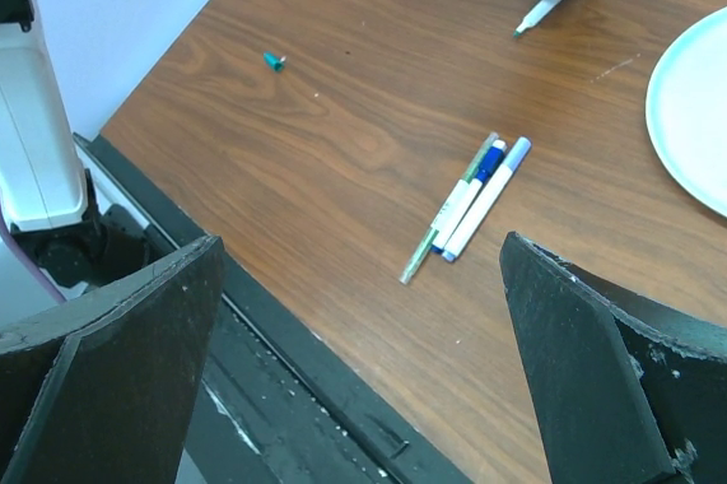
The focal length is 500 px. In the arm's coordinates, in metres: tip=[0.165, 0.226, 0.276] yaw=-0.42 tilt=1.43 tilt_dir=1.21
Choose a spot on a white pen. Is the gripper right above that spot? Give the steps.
White pen: at (484, 203)
Spot straight below the gripper: (517, 383)
Gap right in the picture ≈ -0.004 m
Gap up in the picture ≈ 0.141 m
Picture right, in the arm's axes = (cos(yaw), sin(yaw)) = (cos(-0.42), sin(-0.42)) = (0.913, -0.408)
Picture up, in the arm's axes = (-sin(yaw), cos(yaw)) = (0.408, 0.913)
Move = gap right × picture right + gap up × picture up = -0.004 × (0.913, -0.408) + 0.141 × (0.408, 0.913) = (0.054, 0.130) m
New position = tip + move = (0.165, 0.226) + (0.054, 0.130) = (0.219, 0.356) m
Distance to move = √(0.054² + 0.130²) = 0.141 m
Lined up (within 0.02 m)? 0.141 ≥ 0.02, so no
